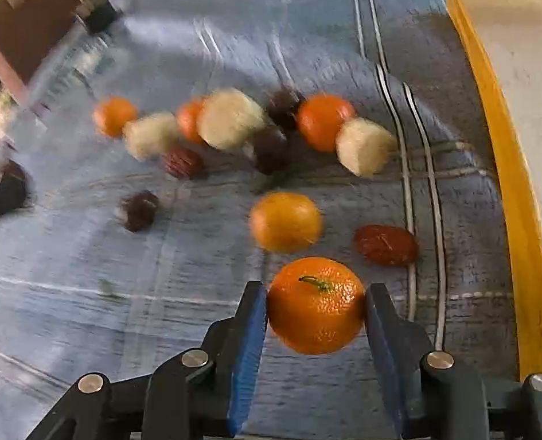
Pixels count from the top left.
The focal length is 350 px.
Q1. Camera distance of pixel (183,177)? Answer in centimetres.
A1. 23.9 cm

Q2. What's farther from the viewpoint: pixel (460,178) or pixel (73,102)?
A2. pixel (73,102)

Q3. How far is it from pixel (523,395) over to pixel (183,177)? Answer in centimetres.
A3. 22.7 cm

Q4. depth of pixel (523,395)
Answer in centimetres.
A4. 6.1 cm

